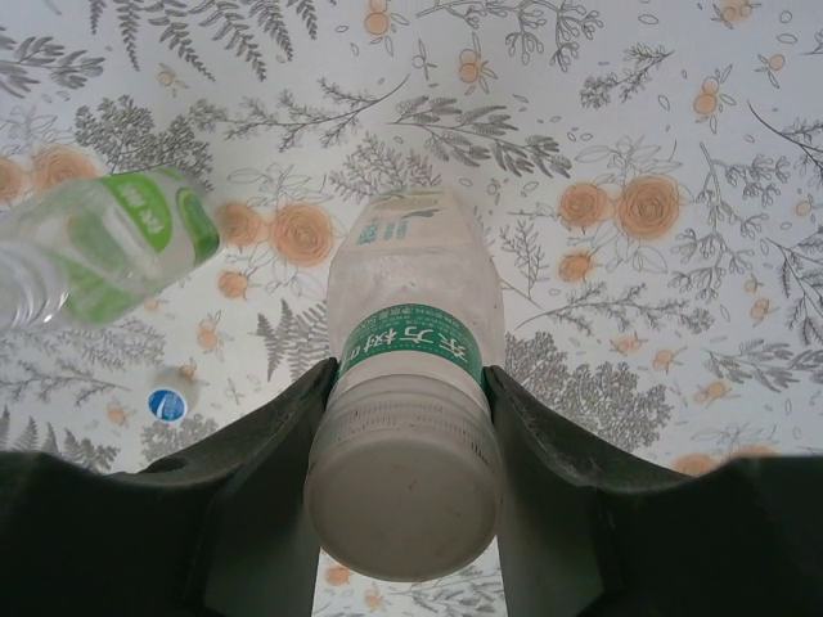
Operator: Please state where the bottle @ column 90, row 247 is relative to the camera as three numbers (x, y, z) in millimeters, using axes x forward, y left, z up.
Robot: [199, 128, 23]
